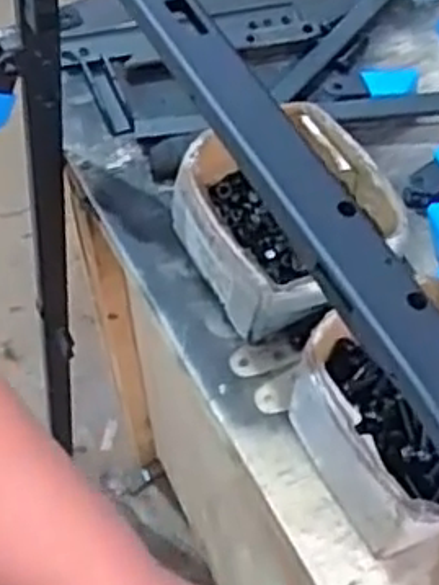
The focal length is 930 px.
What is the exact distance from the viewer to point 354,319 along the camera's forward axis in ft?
1.24

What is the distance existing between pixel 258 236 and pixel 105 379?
2.911 ft

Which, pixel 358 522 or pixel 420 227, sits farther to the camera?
pixel 420 227

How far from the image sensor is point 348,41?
0.87 meters

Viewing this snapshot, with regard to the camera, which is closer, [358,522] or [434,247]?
[358,522]

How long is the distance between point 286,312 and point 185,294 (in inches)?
4.03

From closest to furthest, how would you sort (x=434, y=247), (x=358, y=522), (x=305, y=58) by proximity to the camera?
(x=358, y=522), (x=434, y=247), (x=305, y=58)

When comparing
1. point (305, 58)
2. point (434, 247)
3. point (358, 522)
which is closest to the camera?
point (358, 522)

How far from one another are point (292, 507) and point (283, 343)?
4.82 inches

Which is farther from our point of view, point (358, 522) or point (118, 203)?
point (118, 203)

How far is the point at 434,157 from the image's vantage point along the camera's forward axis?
785 mm

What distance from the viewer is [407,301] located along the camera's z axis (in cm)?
38.1

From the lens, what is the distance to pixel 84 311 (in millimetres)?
1650

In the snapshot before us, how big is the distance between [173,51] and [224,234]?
248 millimetres

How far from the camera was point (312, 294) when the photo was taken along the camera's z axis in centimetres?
66.5

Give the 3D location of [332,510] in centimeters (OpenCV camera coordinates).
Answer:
(7.9, 15.0, 66.9)

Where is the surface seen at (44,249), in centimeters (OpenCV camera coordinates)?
(-17.6, -4.4, 94.1)

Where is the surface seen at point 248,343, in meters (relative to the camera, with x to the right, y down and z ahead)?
(0.023, 0.039, 0.725)

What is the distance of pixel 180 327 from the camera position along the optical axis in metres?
0.74

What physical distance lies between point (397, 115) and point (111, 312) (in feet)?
1.22

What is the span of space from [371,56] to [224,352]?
336mm

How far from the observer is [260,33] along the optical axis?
862mm

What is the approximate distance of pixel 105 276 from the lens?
3.051ft
